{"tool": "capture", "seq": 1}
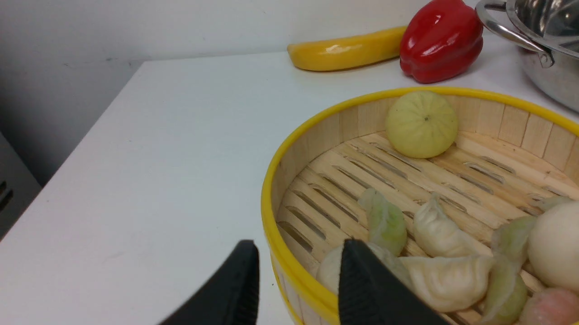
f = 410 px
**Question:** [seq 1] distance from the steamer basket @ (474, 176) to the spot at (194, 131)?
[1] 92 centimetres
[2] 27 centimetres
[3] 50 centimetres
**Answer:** 2

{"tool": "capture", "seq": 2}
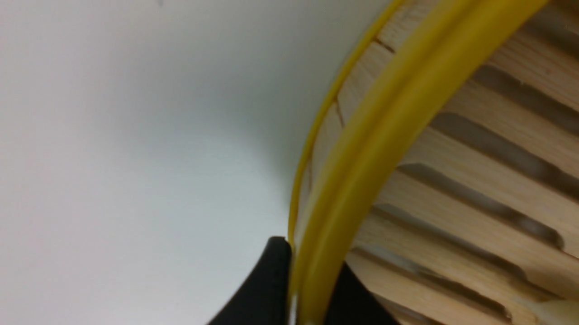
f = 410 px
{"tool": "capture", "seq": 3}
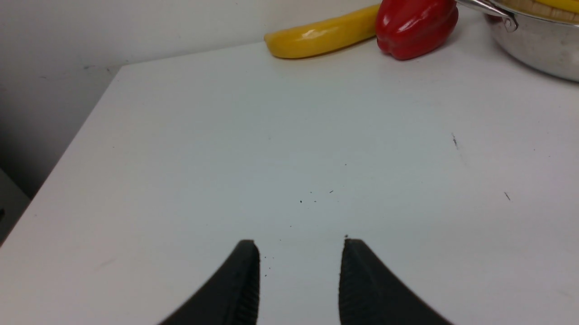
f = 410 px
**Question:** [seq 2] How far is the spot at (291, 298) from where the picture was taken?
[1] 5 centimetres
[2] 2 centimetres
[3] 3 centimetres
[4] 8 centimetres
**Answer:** 4

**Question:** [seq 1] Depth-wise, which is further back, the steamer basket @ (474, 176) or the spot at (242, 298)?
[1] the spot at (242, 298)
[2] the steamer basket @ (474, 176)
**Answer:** 2

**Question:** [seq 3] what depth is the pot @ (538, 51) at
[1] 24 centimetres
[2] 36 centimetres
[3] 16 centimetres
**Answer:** 2

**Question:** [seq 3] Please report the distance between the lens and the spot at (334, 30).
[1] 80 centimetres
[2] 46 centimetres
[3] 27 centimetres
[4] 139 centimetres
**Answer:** 2

